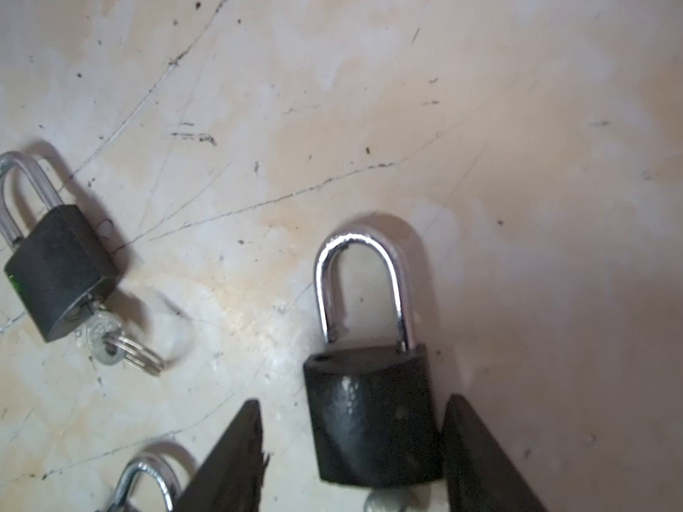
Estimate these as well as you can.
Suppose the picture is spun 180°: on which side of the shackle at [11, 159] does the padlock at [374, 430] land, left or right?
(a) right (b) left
b
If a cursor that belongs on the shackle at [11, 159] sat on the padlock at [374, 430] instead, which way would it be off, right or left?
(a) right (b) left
a
